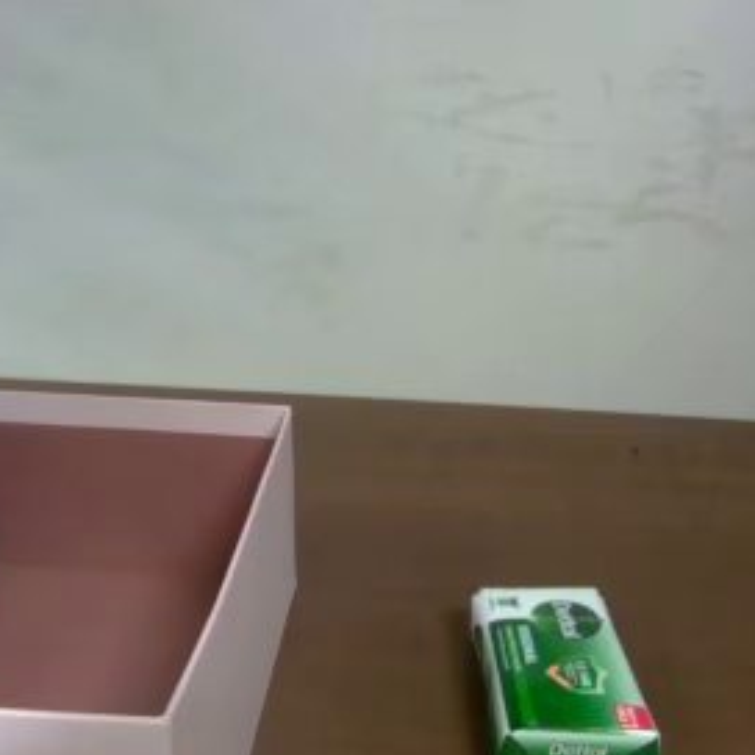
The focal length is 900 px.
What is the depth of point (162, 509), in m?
0.411
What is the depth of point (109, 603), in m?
0.413
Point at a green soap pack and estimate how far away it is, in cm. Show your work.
Location: (573, 723)
Edge pixels: (487, 687), (633, 678)
Size in pixels = √((633 - 487)² + (687 - 678)²) = 146 px
True size ≈ 5.5 cm
Distance = focal length × true size / size in pixels = 900 × 5.5 / 146 = 33.9 cm
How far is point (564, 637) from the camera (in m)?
0.353
